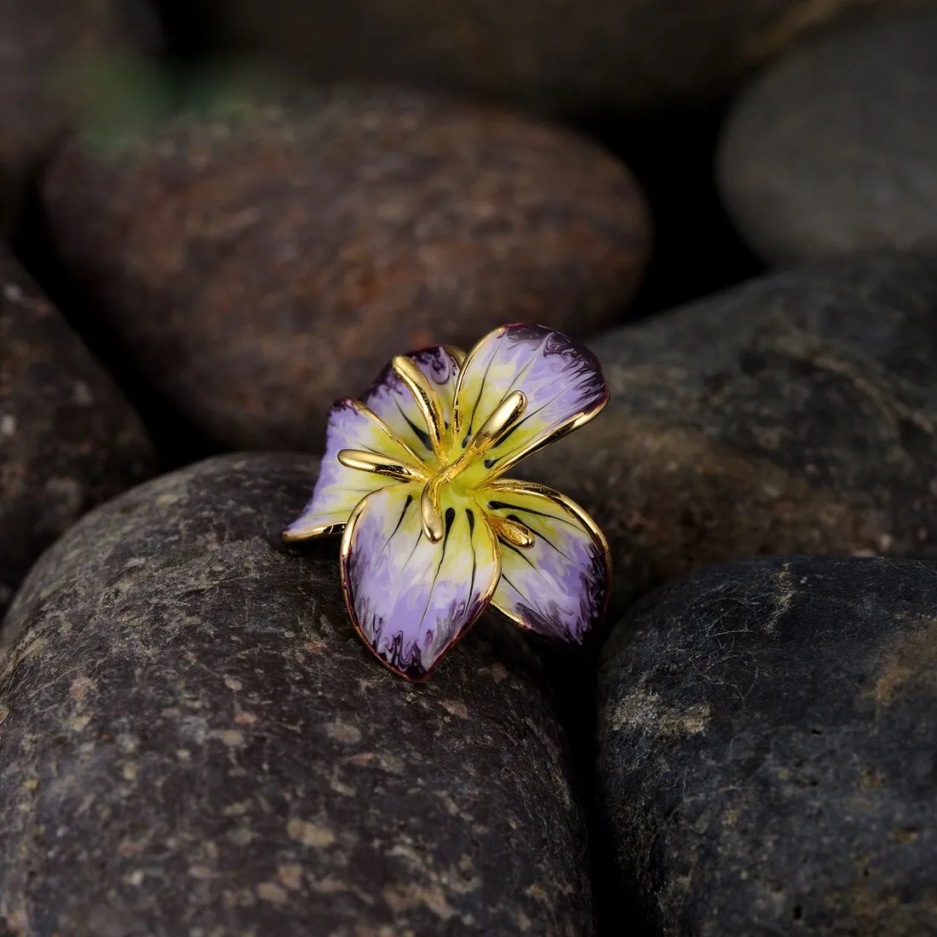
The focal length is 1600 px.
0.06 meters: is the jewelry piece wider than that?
nope
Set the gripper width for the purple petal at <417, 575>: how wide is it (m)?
0.014 meters
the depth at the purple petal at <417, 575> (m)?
0.143 meters
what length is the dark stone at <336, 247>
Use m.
0.076 meters
